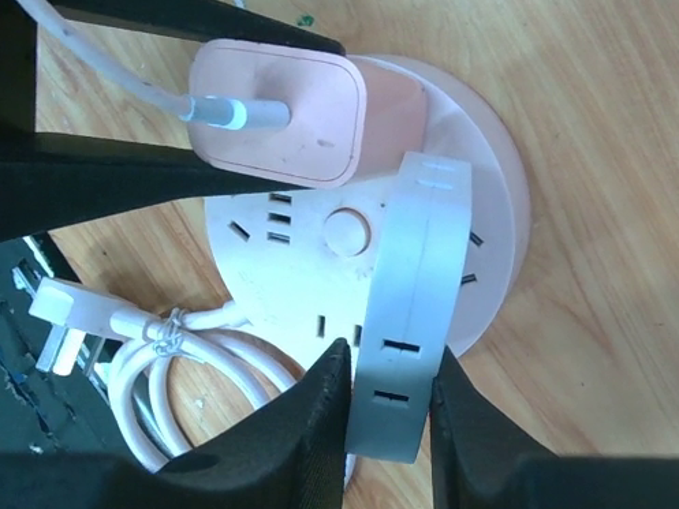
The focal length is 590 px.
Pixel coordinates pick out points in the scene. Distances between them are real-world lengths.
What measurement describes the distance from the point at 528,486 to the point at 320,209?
150 millimetres

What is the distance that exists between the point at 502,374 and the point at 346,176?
0.111 m

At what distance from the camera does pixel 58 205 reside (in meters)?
0.119

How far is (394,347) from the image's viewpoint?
11.3 cm

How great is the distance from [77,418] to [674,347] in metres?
0.274

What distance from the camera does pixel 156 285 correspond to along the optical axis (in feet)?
0.839

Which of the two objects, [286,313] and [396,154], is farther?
[286,313]

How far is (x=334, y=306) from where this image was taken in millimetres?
185

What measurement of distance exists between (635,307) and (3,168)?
6.55 inches

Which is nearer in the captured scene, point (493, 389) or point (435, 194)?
point (435, 194)

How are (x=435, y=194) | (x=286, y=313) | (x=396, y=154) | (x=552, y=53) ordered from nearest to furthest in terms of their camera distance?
(x=435, y=194), (x=396, y=154), (x=552, y=53), (x=286, y=313)

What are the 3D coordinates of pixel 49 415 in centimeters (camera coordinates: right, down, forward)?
(-14.2, 8.1, 30.9)

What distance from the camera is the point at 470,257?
167mm

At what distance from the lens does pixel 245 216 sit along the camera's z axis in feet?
0.619

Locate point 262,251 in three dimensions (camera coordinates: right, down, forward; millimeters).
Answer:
(-23, -1, 190)

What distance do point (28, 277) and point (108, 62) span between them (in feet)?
0.728

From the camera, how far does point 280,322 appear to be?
0.196 meters

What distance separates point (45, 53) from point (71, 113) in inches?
0.93

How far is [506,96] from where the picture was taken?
0.173 meters

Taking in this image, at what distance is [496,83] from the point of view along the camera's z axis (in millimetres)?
173

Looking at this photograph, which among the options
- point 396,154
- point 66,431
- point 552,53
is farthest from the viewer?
point 66,431

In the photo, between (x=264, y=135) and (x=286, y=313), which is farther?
(x=286, y=313)

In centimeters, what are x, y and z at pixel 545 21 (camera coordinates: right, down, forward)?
(5.9, -6.6, 16.2)
